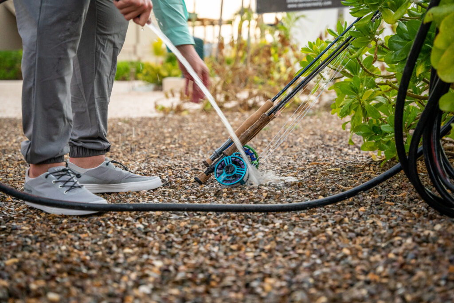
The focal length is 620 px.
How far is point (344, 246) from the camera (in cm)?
154.5
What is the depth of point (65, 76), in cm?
172.7
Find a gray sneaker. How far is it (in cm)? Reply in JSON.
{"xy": [114, 178], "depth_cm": 200.9}
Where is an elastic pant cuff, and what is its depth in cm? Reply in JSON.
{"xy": [85, 151], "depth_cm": 200.7}
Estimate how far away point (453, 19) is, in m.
1.411
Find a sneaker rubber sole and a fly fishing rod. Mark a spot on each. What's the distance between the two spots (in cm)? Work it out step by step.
Sneaker rubber sole: pixel (123, 186), depth ≈ 201.9 cm
Fly fishing rod: pixel (262, 116), depth ≈ 194.8 cm
Difference across the image ≈ 50.2 cm
Depth difference = 201.9 - 194.8 = 7.1 cm
Total distance = √(difference across the image² + depth difference²) = √(50.2² + 7.1²) = 50.7 cm
